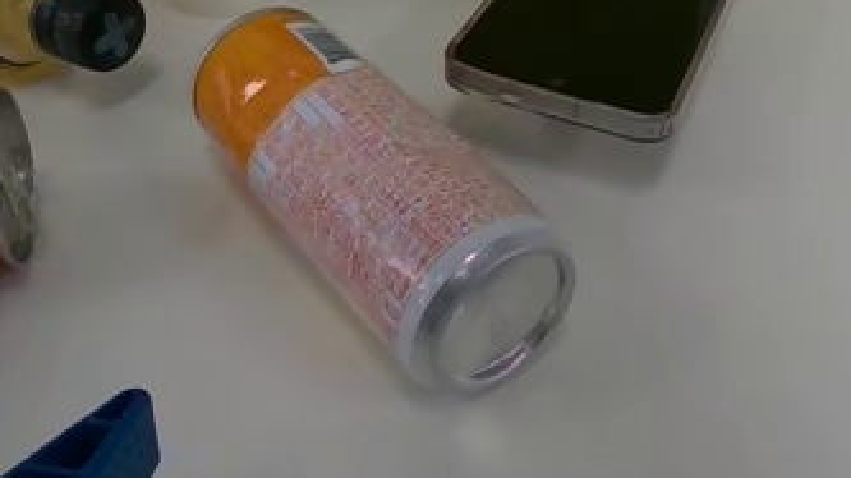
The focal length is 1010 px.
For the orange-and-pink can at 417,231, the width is 5.2 centimeters.
